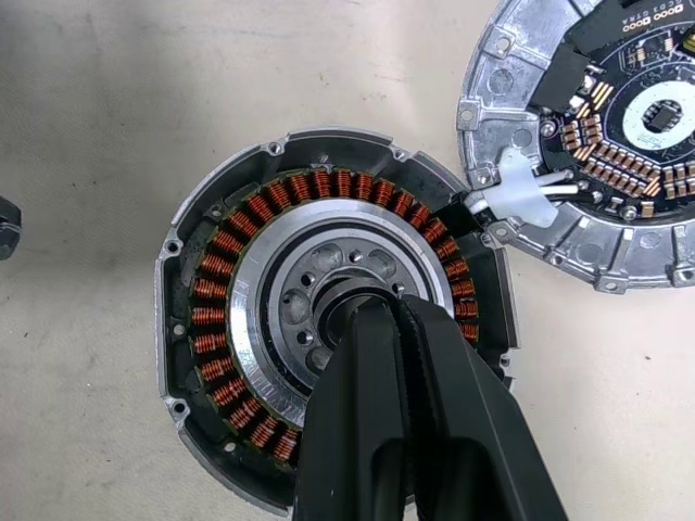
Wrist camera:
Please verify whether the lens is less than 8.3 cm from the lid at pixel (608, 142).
nope
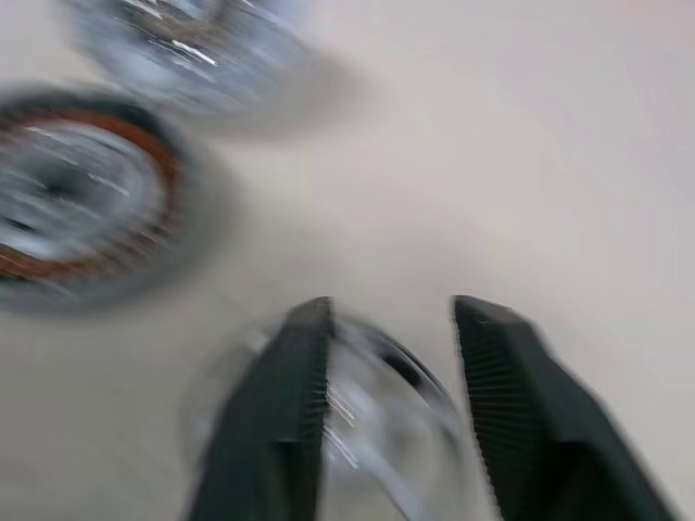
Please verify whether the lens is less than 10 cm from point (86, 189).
nope
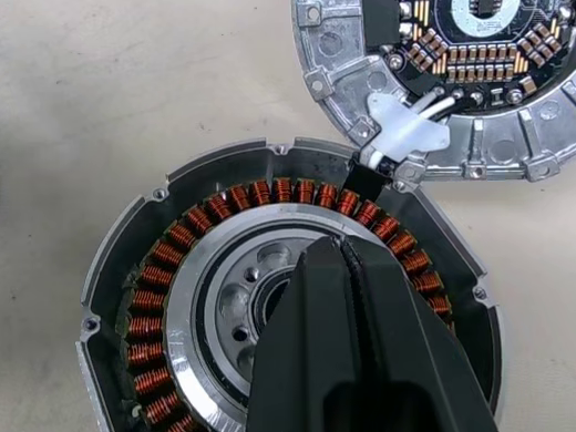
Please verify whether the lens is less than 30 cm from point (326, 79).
yep
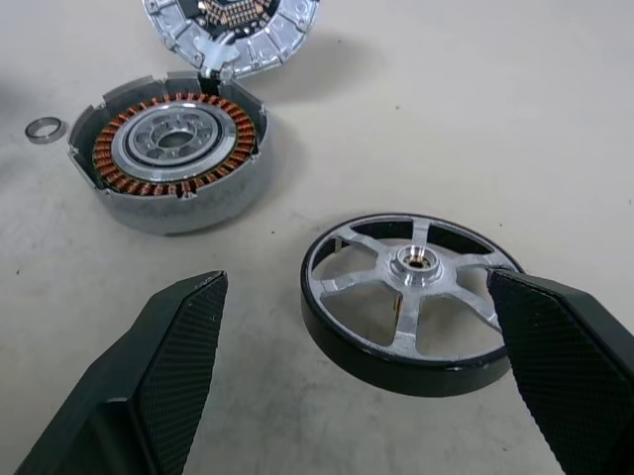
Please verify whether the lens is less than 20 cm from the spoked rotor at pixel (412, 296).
yep
